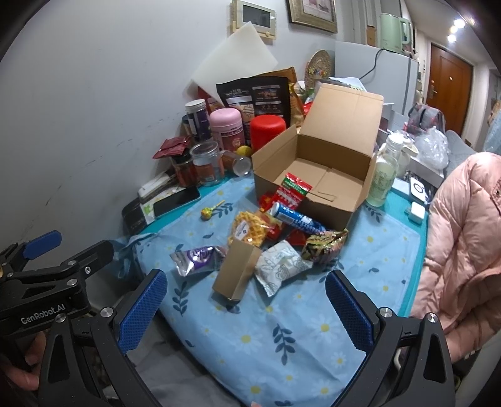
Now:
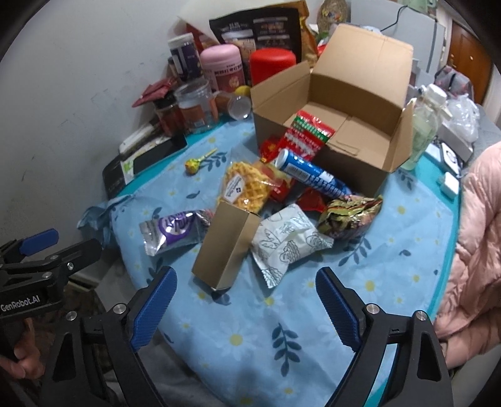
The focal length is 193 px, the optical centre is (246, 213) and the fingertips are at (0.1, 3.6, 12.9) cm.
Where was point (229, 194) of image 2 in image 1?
[238, 234]
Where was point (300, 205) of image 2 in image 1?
[289, 241]
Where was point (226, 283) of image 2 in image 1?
[238, 296]
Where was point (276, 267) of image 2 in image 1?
[273, 282]
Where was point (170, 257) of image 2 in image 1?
[193, 281]
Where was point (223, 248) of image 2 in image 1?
[236, 270]
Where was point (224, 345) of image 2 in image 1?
[236, 344]
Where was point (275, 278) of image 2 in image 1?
[272, 290]
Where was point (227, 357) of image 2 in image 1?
[239, 352]
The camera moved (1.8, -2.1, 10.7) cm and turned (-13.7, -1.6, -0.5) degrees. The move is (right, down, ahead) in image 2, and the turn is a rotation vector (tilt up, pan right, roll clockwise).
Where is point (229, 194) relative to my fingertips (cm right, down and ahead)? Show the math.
Match in image 1: (238, 234)
Lens distortion: small
Without the rotation = (238, 234) rotated by (13.7, 1.6, 0.5) degrees = (243, 188)
Disparity in x = 243 − 229 = 14 px
Pixels from centre = 243 − 246 = -3 px
Depth = (focal length × move right − pixels from centre × move ahead) ÷ disparity = (193 × 1.8 − (-3) × 10.7) ÷ 14 = (347.4 − (-32.1)) ÷ 14 = 379.5 ÷ 14 = 27.1 cm
Right of the camera = (x − centre x) × depth ÷ focal length = (229 − 246) × 27.1 ÷ 193 = -2.4 cm
Down from the camera = (y − centre y) × depth ÷ focal length = (194 − 213) × 27.1 ÷ 193 = -2.7 cm
Offset = (right, down, depth) − fingertips = (-2.4, -2.7, 27.1) − (0.1, 3.6, 12.9) = (-2.5, -6.3, 14.2) cm
Between the fingers? no
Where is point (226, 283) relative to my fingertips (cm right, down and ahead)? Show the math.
Match in image 1: (238, 296)
Lens distortion: too large to triangulate
Depth by eye ≈ 22.4 cm
Right of the camera ≈ -2.4 cm
Down from the camera ≈ 8.6 cm
Offset = (right, down, depth) − fingertips = (-2.4, 8.6, 22.4) − (0.1, 3.6, 12.9) = (-2.5, 5.0, 9.5) cm
Between the fingers? no
